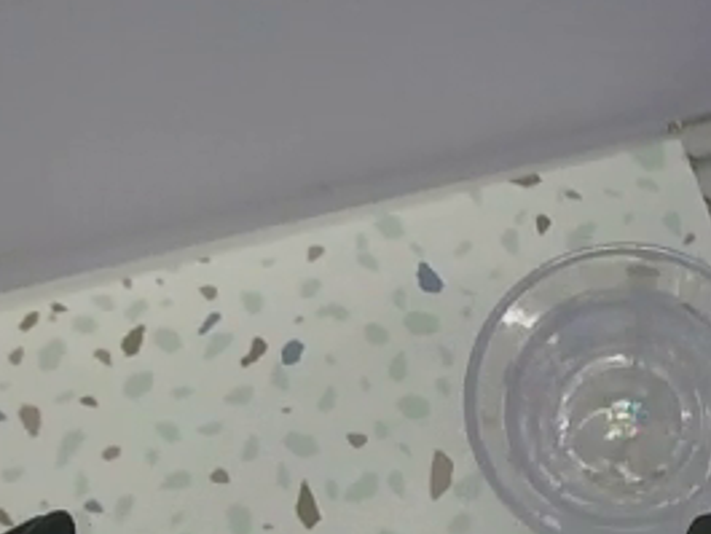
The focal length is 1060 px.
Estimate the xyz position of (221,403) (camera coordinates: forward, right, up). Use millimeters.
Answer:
(600, -76, -78)

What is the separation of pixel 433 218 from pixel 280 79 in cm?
13.7

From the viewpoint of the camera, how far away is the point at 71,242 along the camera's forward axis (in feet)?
2.11

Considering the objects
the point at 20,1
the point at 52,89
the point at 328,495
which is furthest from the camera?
the point at 328,495

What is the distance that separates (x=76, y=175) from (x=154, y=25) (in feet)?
0.40

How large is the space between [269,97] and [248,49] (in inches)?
1.52

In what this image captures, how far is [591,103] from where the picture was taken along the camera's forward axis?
0.62 meters

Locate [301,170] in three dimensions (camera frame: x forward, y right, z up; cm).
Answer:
(62.2, -3.0, 5.4)

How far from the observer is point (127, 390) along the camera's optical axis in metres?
0.61

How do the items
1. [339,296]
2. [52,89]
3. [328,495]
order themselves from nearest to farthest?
1. [52,89]
2. [328,495]
3. [339,296]

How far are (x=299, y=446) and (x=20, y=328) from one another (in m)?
0.19

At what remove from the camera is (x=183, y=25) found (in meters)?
0.51

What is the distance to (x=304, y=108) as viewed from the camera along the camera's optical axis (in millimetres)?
575

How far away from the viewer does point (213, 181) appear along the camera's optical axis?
2.023 ft

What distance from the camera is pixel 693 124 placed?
0.65 m

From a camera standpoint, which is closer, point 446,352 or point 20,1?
point 20,1

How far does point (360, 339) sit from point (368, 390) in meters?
0.03

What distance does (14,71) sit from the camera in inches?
20.04

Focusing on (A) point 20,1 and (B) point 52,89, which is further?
(B) point 52,89

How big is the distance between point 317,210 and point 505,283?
0.401ft

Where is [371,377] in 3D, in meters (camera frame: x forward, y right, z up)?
(0.595, 0.009, -0.063)

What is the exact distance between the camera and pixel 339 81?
56.0cm
